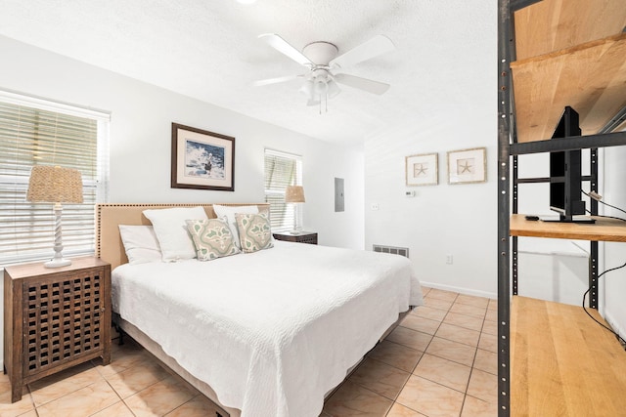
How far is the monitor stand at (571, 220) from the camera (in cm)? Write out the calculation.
Endpoints: (538, 217), (595, 220)
Physical size ≈ 22.5 cm
Size in the image = sqrt((595 - 538)^2 + (220 - 217)^2) = 57 px
Focal length ≈ 270 px
Distance = focal length * physical size / size in the image = 270 * 22.5 / 57 = 106.6 cm
